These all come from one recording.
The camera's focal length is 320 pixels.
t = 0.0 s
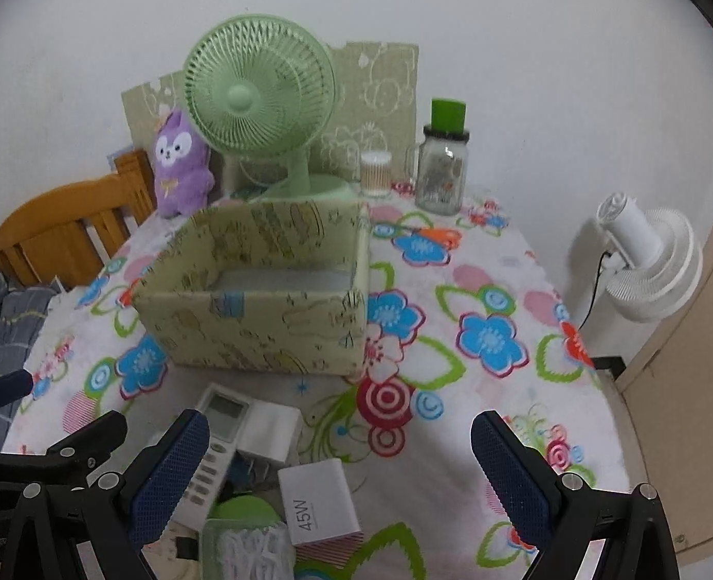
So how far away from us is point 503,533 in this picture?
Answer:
16 cm
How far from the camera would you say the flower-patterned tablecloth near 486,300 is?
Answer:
35 cm
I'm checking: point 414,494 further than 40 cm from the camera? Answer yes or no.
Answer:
no
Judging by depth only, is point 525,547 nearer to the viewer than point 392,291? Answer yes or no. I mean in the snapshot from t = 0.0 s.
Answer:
yes
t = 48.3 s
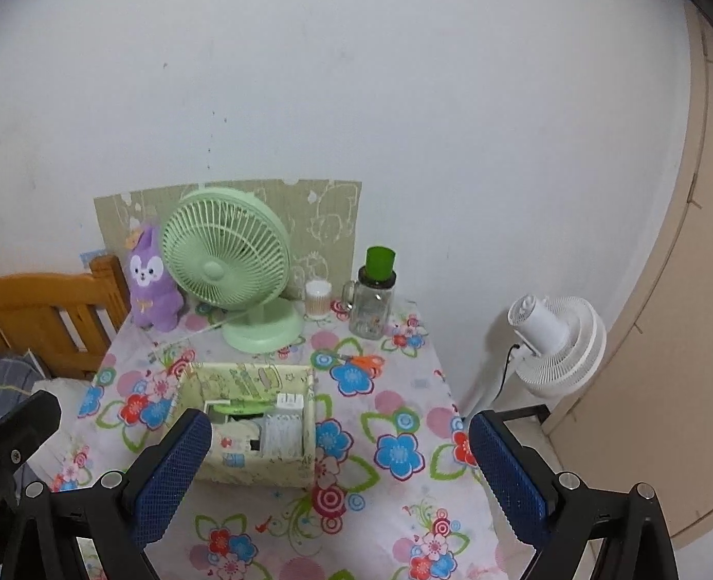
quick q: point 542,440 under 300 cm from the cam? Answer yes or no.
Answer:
yes
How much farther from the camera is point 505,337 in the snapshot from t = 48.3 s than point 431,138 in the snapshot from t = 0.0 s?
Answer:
51 cm
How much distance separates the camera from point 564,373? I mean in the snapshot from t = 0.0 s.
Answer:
27 cm
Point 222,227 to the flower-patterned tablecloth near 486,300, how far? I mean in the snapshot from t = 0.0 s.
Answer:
32 cm
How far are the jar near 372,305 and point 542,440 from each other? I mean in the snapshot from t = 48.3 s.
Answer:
128 cm
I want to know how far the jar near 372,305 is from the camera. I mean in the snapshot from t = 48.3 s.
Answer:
60 cm
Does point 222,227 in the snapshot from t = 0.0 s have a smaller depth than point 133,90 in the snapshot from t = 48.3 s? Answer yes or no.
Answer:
yes
